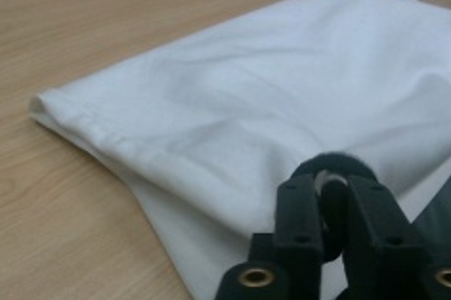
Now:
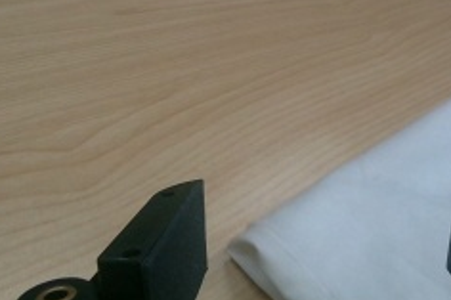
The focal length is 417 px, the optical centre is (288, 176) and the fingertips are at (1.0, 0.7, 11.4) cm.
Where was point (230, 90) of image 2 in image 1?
[57, 28]
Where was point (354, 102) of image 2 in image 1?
[168, 29]
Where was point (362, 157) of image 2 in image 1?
[149, 51]
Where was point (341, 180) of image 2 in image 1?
[126, 63]
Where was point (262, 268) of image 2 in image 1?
[47, 112]
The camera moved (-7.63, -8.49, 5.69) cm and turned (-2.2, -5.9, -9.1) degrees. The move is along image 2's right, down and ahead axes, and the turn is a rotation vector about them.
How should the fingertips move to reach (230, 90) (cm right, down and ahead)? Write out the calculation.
Same point in image 1: (57, 28)
Lens distortion: small
With the camera's turn undone = (57, 28) rotated by (2.2, 5.9, 9.1) degrees = (133, -13)
Disparity in y = -13 − 90 = -103 px
Pixels from centre = -13 − 176 = -189 px
Depth = (focal length × move down − pixels from centre × move ahead) ÷ disparity = (417 × (-8.49) − (-189) × 5.69) ÷ (-103) = (-3540.33 − (-1075.41)) ÷ (-103) = -2464.92 ÷ (-103) = 23.9 cm
Right of the camera = (x − centre x) × depth ÷ focal length = (230 − 288) × 23.9 ÷ 417 = -3.3 cm
Down from the camera = (y − centre y) × depth ÷ focal length = (90 − 176) × 23.9 ÷ 417 = -4.9 cm
Offset = (right, down, depth) − fingertips = (-3.3, -4.9, 23.9) − (1.0, 0.7, 11.4) = (-4.3, -5.6, 12.5) cm
Would the fingertips close on that exact spot? no
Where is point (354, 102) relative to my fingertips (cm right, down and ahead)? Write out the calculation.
Same point in image 1: (168, 29)
Lens distortion: small
With the camera's turn undone = (168, 29) rotated by (2.2, 5.9, 9.1) degrees = (237, 0)
Disparity in x = 237 − 354 = -117 px
Pixels from centre = 237 − 288 = -51 px
Depth = (focal length × move right − pixels from centre × move ahead) ÷ disparity = (417 × (-7.63) − (-51) × 5.69) ÷ (-117) = (-3181.71 − (-290.19)) ÷ (-117) = -2891.52 ÷ (-117) = 24.7 cm
Right of the camera = (x − centre x) × depth ÷ focal length = (354 − 288) × 24.7 ÷ 417 = 3.9 cm
Down from the camera = (y − centre y) × depth ÷ focal length = (102 − 176) × 24.7 ÷ 417 = -4.4 cm
Offset = (right, down, depth) − fingertips = (3.9, -4.4, 24.7) − (1.0, 0.7, 11.4) = (2.9, -5.1, 13.3) cm
Would the fingertips close on that exact spot? no
